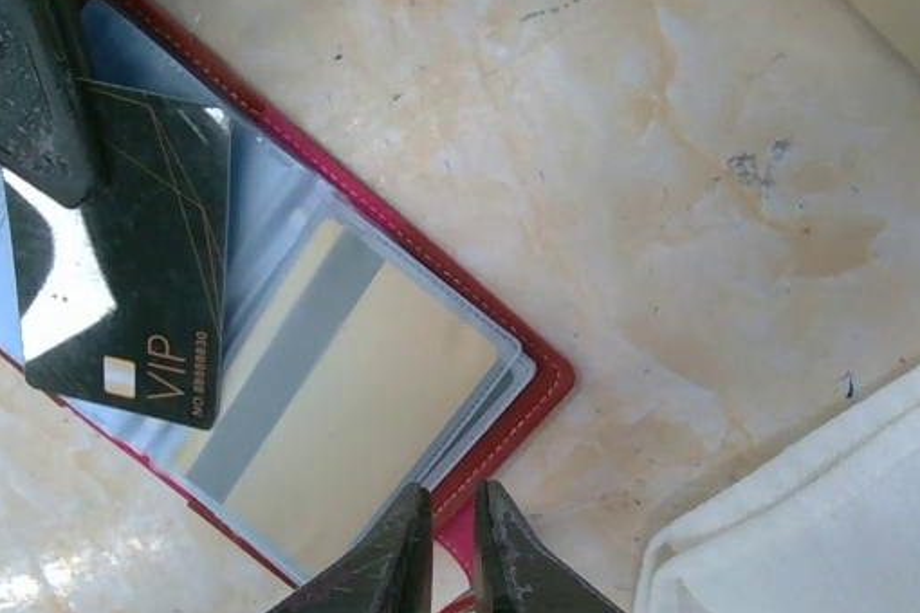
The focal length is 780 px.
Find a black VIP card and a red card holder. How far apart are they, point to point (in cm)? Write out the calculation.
Black VIP card: at (119, 258), depth ≈ 19.0 cm
Red card holder: at (204, 67), depth ≈ 18.7 cm
Difference in the image plane ≈ 5.0 cm
Depth difference = 19.0 - 18.7 = 0.3 cm
Total distance = √(difference in the image plane² + depth difference²) = √(5.0² + 0.3²) = 5.0 cm
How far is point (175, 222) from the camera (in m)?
0.184
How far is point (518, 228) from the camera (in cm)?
18.8
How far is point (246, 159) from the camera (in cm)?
18.4
